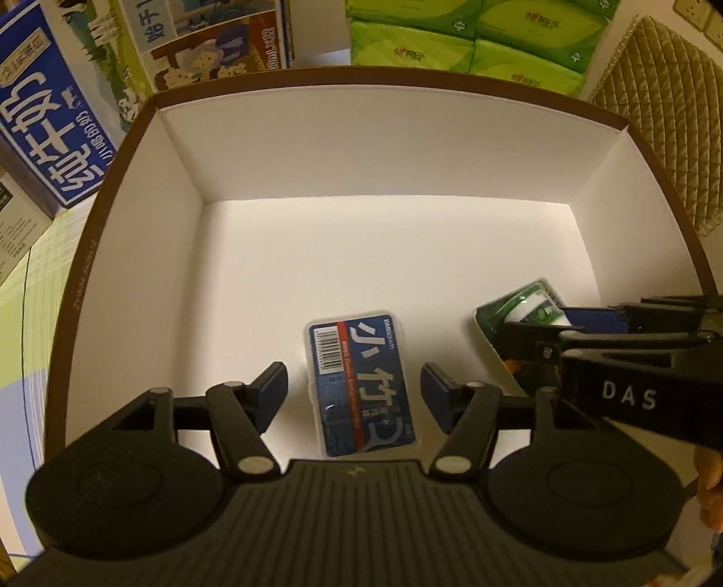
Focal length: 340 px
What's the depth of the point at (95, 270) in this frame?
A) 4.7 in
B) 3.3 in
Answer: A
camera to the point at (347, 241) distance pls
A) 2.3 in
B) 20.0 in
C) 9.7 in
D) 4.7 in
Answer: C
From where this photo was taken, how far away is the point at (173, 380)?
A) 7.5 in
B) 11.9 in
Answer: A
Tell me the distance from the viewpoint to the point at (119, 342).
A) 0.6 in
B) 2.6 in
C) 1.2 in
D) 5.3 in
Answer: D
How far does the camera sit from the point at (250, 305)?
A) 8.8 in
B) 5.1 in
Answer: A
